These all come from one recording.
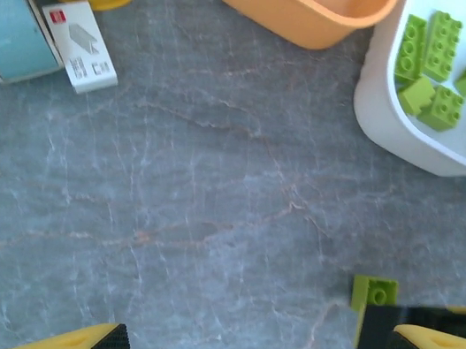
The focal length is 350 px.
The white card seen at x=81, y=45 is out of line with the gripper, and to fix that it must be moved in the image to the right.
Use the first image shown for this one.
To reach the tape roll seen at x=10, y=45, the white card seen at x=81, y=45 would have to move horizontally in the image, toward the left.
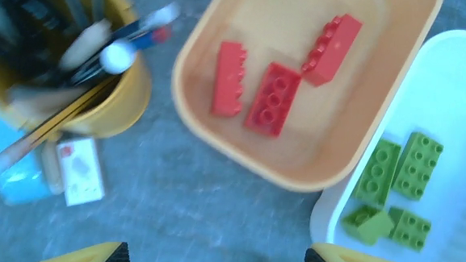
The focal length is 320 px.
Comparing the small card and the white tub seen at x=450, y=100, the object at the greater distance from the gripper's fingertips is the white tub.
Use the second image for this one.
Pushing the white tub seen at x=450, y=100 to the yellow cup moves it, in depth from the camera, closer
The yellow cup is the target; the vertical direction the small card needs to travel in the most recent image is up.
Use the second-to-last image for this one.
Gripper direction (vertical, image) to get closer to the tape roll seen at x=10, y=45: up.
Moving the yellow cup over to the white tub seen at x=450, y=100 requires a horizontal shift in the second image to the right.
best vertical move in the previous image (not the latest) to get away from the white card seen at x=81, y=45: down
